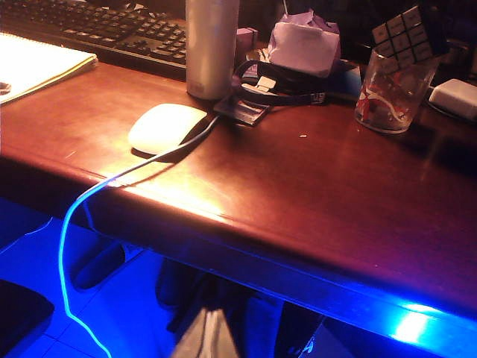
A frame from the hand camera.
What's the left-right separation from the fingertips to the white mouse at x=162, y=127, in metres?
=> I'd say 0.083 metres to the left.
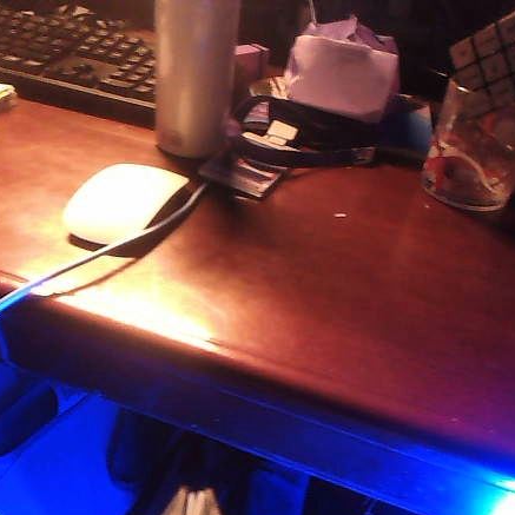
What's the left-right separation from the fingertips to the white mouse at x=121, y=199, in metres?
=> I'd say 0.081 metres to the left.
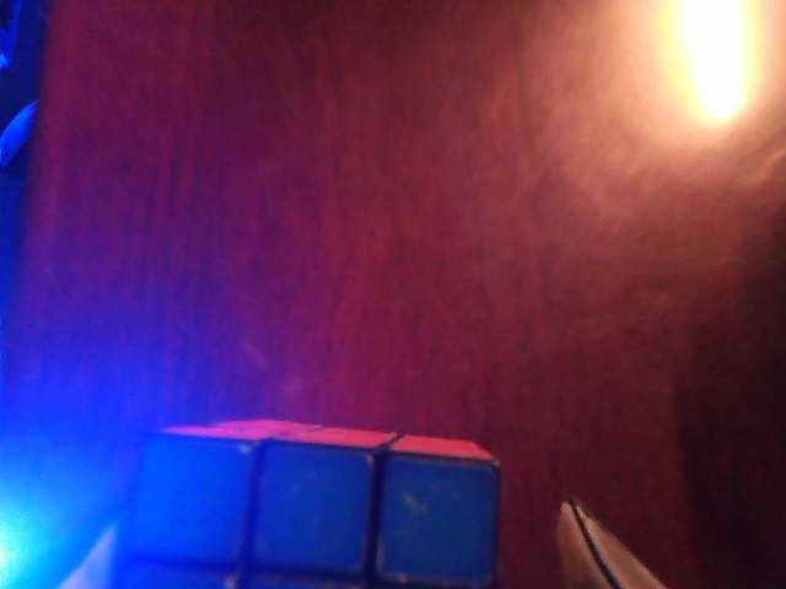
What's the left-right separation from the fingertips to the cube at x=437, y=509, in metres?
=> I'd say 0.015 metres to the right.
